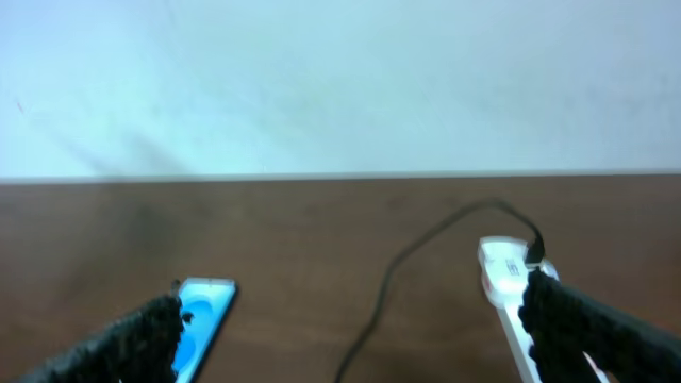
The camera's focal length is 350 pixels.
Q1. side-to-side offset of the phone at pixel (206, 294) from fingertips
1: 16 cm to the left
2: 16 cm to the right
A1. 1

Q2. From the camera, how far is the phone at pixel (206, 294)?
1: 42 cm
2: 22 cm
3: 79 cm
4: 12 cm
A2. 1

